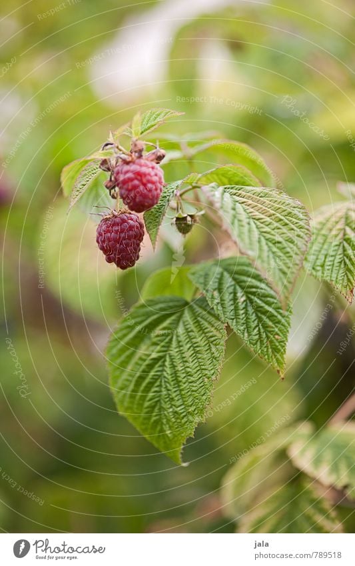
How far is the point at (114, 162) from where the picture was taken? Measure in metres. 0.281 m
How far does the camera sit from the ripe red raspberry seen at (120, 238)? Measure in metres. 0.292 m
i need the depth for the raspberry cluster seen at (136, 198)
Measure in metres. 0.266 m
